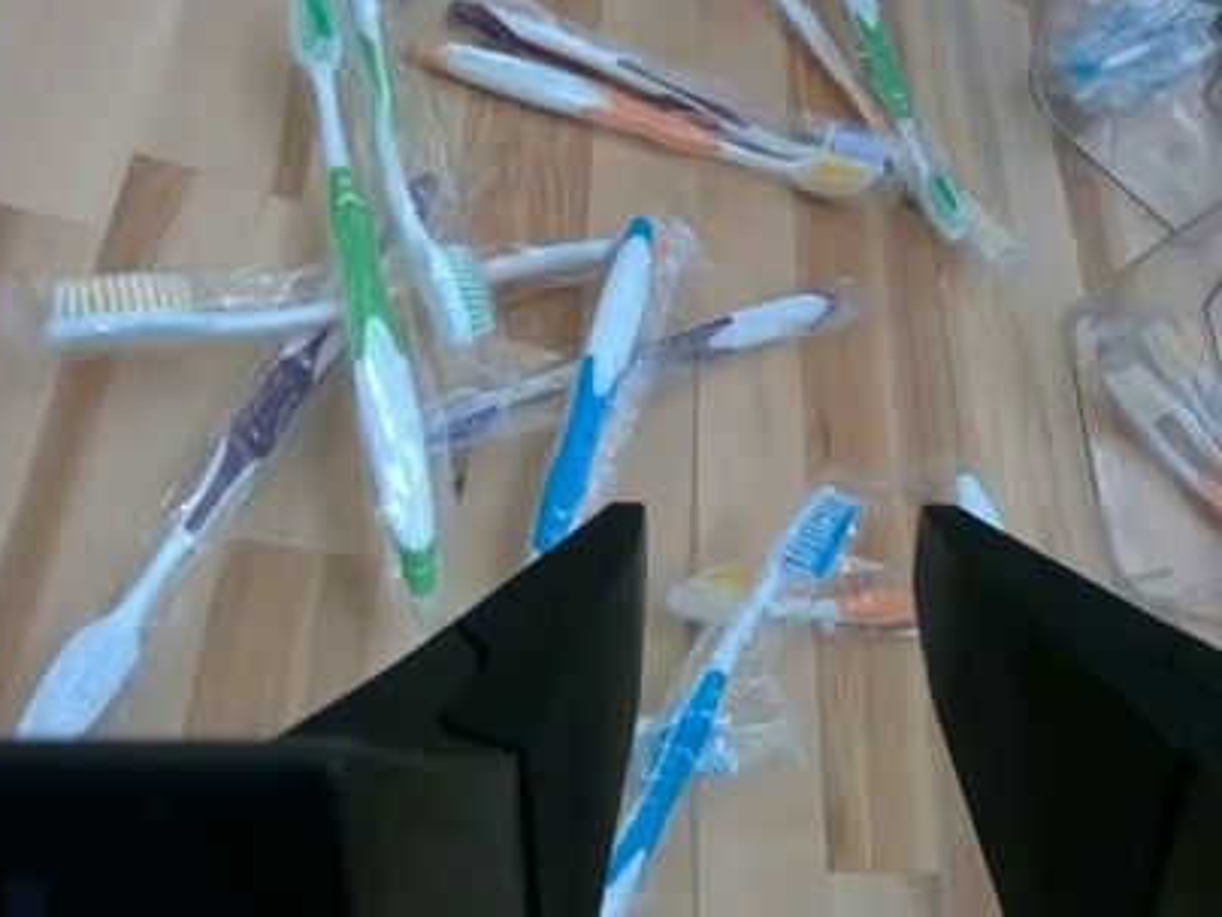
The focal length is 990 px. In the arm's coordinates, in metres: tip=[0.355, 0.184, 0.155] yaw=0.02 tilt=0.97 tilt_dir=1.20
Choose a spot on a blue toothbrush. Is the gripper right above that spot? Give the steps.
Blue toothbrush: pixel (815, 543)
Going straight down, the gripper lands at: (394, 745)
Gap right in the image ≈ 0.107 m
Gap up in the image ≈ 0.061 m
Image right, in the arm's axes = (cos(yaw), sin(yaw)) = (cos(0.02), sin(0.02)) = (1.000, 0.020)
Image up, in the arm's axes = (-sin(yaw), cos(yaw)) = (-0.020, 1.000)
Move = gap right × image right + gap up × image up = 0.107 × (1.000, 0.020) + 0.061 × (-0.020, 1.000) = (0.106, 0.063) m
Goal = tip + move = (0.355, 0.184) + (0.106, 0.063) = (0.461, 0.247) m
Length of the move = √(0.106² + 0.063²) = 0.123 m
Lined up (within 0.02 m)? 0.123 ≥ 0.02, so no
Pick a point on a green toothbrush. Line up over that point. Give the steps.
Green toothbrush: pixel (942, 201)
Going straight down, the gripper lands at: (394, 745)
Gap right in the image ≈ 0.197 m
Gap up in the image ≈ 0.234 m
Image right, in the arm's axes = (cos(yaw), sin(yaw)) = (cos(0.02), sin(0.02)) = (1.000, 0.020)
Image up, in the arm's axes = (-sin(yaw), cos(yaw)) = (-0.020, 1.000)
Move = gap right × image right + gap up × image up = 0.197 × (1.000, 0.020) + 0.234 × (-0.020, 1.000) = (0.192, 0.238) m
Goal = tip + move = (0.355, 0.184) + (0.192, 0.238) = (0.547, 0.422) m
Length of the move = √(0.192² + 0.238²) = 0.306 m
Lined up before moving (within 0.02 m)? 0.306 ≥ 0.02, so no
